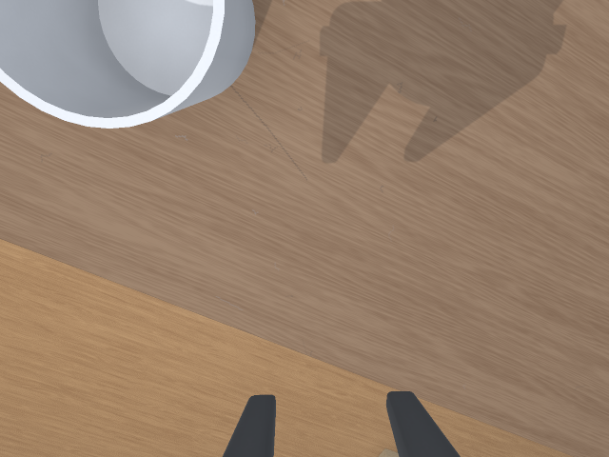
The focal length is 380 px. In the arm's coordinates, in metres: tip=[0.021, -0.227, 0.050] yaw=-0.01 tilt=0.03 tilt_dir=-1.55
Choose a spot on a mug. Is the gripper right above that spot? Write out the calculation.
Mug: at (122, 55)
Spot straight below the gripper: (313, 240)
Gap right in the image: about -0.091 m
Gap up in the image: about 0.101 m
Image right, in the arm's axes = (cos(yaw), sin(yaw)) = (cos(-0.01), sin(-0.01)) = (1.000, -0.010)
Image up, in the arm's axes = (-sin(yaw), cos(yaw)) = (0.010, 1.000)
Move = gap right * image right + gap up * image up = -0.091 * (1.000, -0.010) + 0.101 * (0.010, 1.000) = (-0.090, 0.102) m
New position = tip + move = (0.021, -0.227) + (-0.090, 0.102) = (-0.069, -0.125) m
Distance to move = sqrt((-0.090)^2 + 0.102^2) = 0.136 m
Lined up (within 0.02 m)? 0.136 >= 0.02, so no
